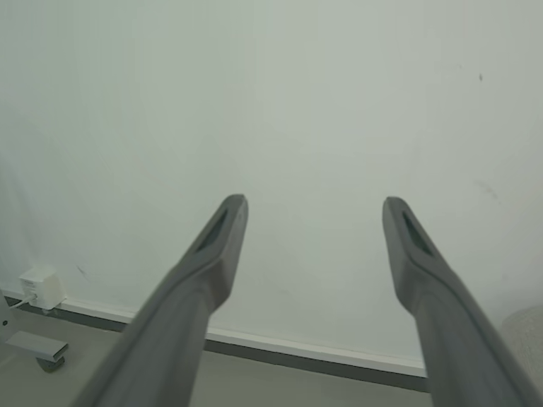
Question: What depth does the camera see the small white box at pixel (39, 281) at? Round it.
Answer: 85 cm.

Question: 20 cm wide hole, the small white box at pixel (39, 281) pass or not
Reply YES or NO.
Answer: YES.

